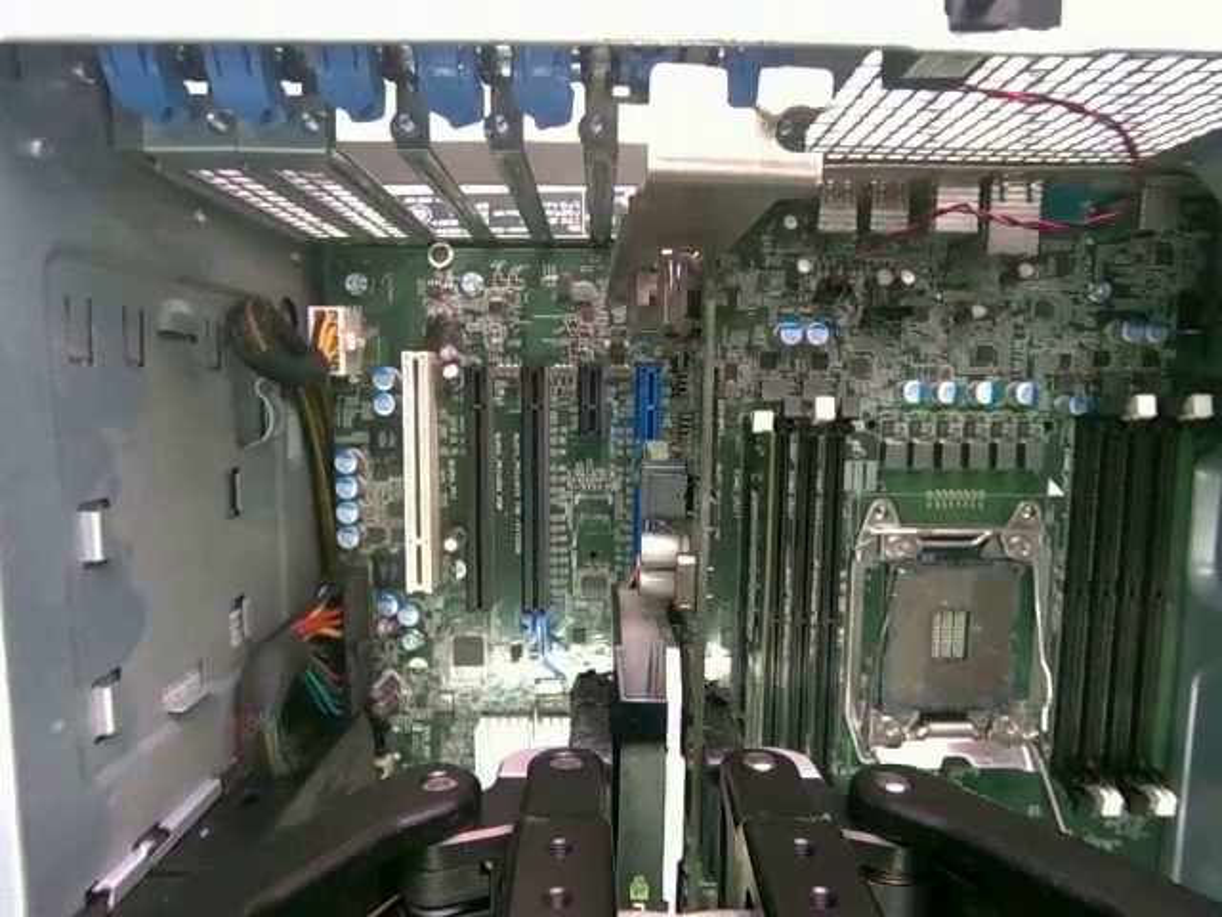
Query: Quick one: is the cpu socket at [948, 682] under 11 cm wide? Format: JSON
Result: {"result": true}
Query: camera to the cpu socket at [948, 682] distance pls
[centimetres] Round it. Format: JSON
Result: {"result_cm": 28}
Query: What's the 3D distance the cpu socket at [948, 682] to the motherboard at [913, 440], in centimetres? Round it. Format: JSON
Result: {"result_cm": 9}
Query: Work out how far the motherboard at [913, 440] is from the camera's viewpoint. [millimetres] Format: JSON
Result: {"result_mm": 276}
